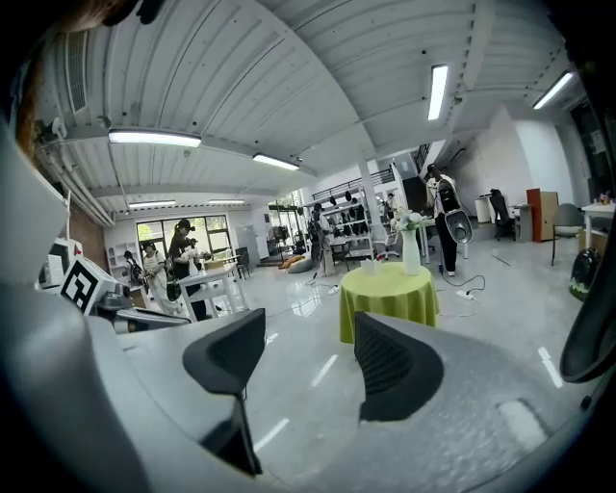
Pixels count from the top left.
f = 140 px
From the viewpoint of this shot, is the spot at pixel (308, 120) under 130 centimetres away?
No.

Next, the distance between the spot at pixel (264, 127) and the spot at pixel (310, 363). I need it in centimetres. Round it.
307

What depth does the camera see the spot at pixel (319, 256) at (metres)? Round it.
2.86

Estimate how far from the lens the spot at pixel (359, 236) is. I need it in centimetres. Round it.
337

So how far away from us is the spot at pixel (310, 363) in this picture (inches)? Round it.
36

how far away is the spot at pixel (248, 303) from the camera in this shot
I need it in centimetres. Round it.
228

